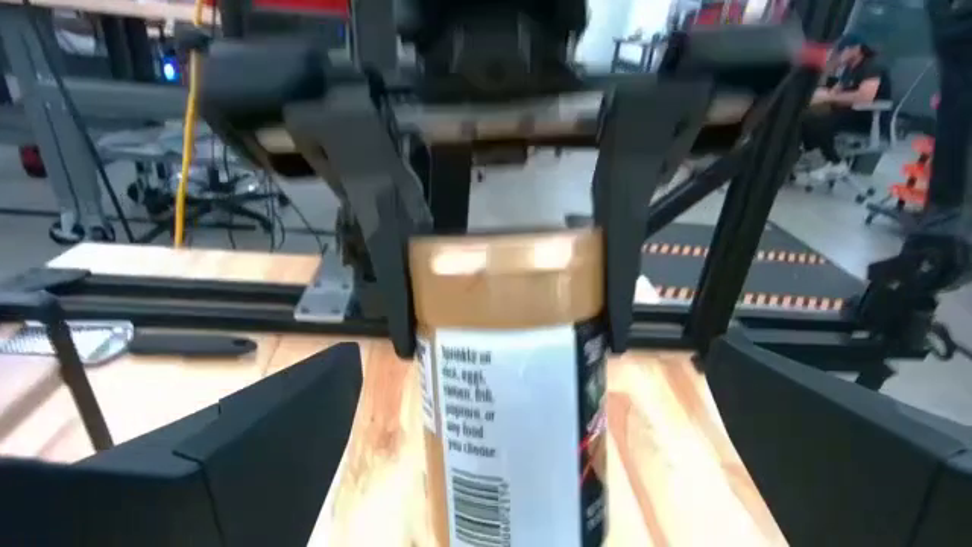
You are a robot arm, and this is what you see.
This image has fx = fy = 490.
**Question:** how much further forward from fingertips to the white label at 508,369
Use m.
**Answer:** Projected onto the approach axis, the distance from the fingertips to the white label at 508,369 comes to 0.019 meters.

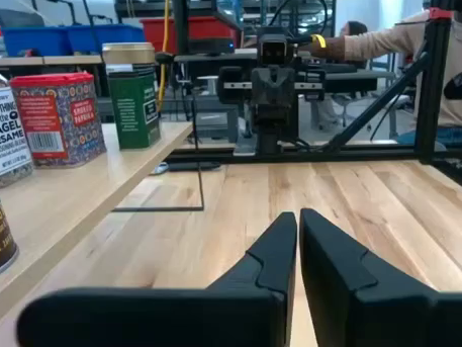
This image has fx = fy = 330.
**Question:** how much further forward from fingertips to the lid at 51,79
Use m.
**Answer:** Projected onto the approach axis, the distance from the fingertips to the lid at 51,79 comes to 0.192 meters.

